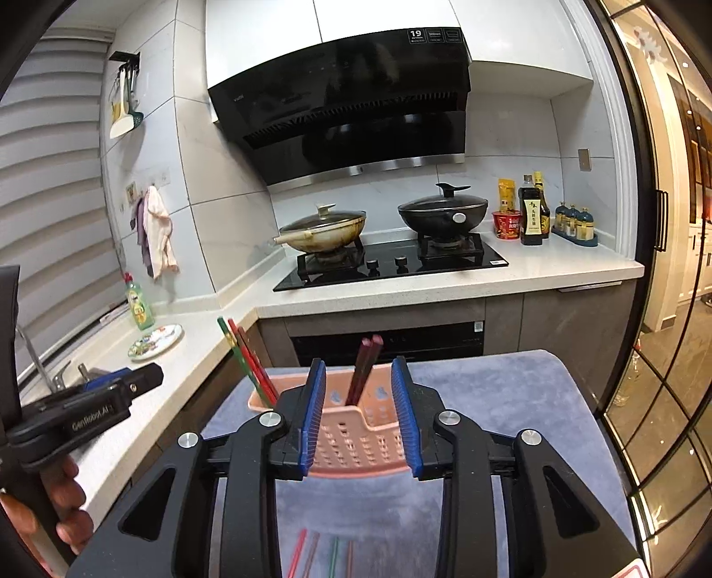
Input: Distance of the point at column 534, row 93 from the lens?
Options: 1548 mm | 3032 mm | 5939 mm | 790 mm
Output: 790 mm
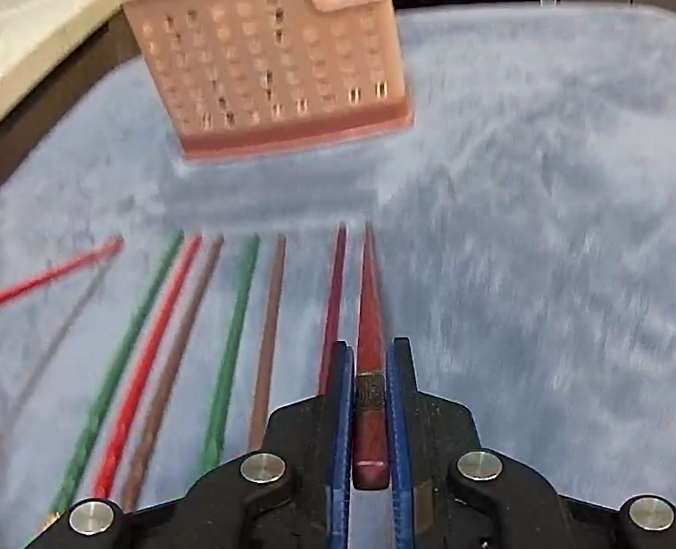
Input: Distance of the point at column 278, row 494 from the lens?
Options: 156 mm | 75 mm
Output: 75 mm
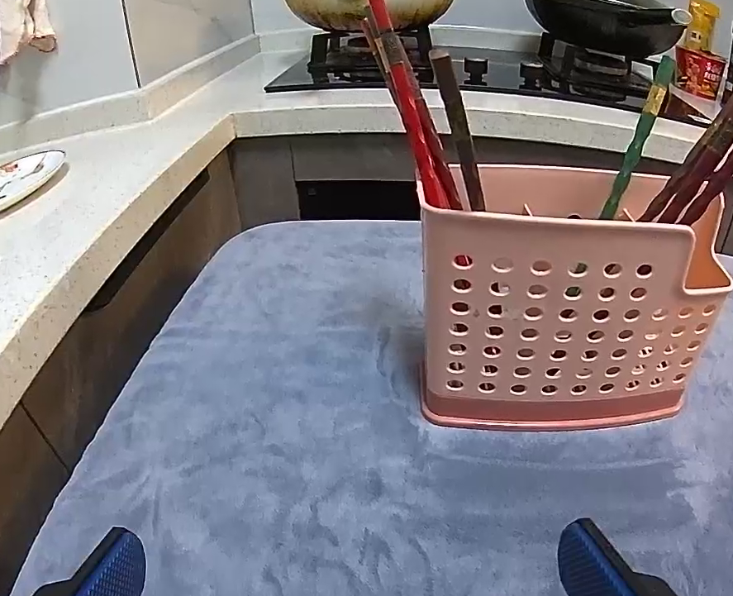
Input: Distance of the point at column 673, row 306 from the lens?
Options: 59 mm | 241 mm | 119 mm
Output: 241 mm
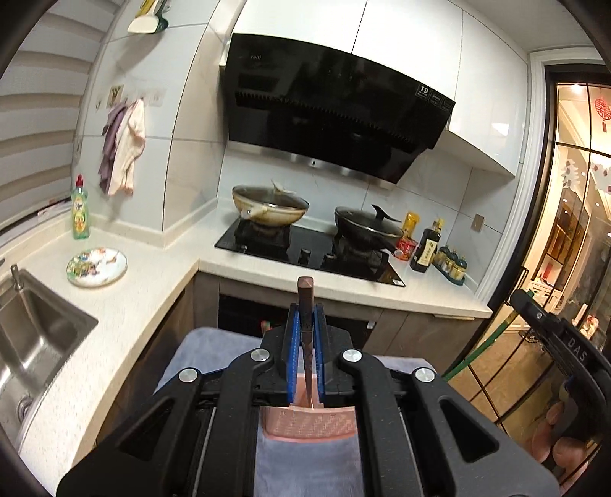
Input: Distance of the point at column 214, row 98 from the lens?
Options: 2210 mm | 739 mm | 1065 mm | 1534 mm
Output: 739 mm
